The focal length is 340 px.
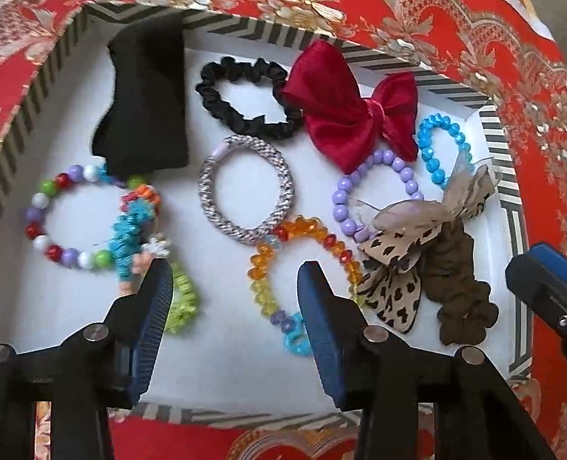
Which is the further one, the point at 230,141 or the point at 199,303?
the point at 230,141

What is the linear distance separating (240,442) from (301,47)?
247mm

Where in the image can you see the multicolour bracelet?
[62, 221]

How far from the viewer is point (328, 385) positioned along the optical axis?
3.27 inches

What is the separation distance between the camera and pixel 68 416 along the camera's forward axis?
5.0cm

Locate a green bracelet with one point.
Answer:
[183, 303]

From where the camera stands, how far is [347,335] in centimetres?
8.7

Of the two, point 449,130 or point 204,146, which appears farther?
point 449,130

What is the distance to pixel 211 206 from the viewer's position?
179mm

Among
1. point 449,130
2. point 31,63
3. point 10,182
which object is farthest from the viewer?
point 449,130

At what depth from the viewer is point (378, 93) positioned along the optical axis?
217 mm

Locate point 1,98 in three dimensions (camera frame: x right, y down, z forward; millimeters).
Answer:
(-194, -87, 162)

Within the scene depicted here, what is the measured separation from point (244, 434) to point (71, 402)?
0.130 meters

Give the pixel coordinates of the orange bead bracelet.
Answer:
(293, 248)

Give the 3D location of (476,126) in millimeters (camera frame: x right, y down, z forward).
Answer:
(174, -84, 256)

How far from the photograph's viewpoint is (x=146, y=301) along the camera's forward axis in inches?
3.59

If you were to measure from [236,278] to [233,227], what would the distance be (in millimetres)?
27

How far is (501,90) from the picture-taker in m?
0.314

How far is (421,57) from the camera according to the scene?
283 millimetres

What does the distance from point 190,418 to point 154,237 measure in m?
0.088
